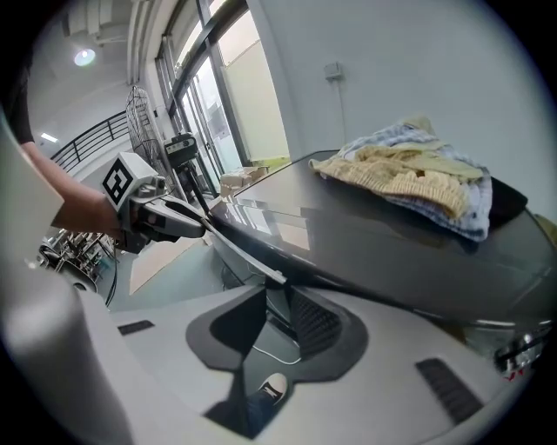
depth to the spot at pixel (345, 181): 0.15m
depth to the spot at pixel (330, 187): 0.18m
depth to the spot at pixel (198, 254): 1.42m
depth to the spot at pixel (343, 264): 0.08m
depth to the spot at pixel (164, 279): 1.16m
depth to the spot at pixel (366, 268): 0.07m
